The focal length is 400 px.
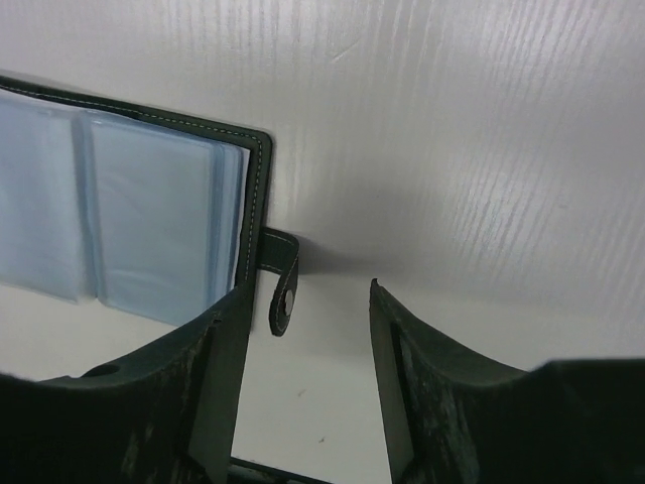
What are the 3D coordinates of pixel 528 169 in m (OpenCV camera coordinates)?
(0.076, -0.028, 0.147)

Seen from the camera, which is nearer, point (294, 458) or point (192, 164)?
point (192, 164)

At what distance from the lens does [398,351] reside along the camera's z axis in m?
0.092

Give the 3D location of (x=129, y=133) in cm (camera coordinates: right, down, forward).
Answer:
(-7.9, -4.5, 15.8)

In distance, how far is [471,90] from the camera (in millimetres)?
140

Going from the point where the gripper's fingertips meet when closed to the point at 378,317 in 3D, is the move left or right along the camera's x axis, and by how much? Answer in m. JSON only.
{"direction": "right", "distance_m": 0.023}

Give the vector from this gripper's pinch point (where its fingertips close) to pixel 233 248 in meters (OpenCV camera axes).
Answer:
(-0.034, -0.018, 0.026)

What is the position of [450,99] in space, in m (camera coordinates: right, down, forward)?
(0.045, -0.052, 0.142)

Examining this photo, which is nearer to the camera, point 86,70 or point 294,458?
point 86,70

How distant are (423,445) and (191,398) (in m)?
0.048

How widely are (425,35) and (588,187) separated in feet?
0.267

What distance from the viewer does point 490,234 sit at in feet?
0.522

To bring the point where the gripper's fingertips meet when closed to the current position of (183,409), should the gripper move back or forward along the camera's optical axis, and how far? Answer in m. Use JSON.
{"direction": "back", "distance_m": 0.070}

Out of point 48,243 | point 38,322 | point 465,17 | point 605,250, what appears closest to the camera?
point 465,17

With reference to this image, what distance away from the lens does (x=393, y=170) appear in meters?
0.156

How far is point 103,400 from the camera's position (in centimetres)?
5.1

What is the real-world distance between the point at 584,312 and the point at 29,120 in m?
0.247

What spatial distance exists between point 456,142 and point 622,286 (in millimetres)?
91

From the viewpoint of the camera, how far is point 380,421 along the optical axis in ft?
0.691

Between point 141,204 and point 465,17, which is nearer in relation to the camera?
point 465,17

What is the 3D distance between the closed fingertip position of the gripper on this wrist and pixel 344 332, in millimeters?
50

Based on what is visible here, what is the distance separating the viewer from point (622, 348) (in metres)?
0.169

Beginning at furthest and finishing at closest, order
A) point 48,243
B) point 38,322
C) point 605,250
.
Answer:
point 38,322
point 48,243
point 605,250

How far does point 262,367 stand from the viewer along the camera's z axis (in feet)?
0.689

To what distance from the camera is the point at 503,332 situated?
176 mm

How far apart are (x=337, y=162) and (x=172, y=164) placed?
6.7 centimetres

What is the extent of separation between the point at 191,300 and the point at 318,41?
0.413 ft
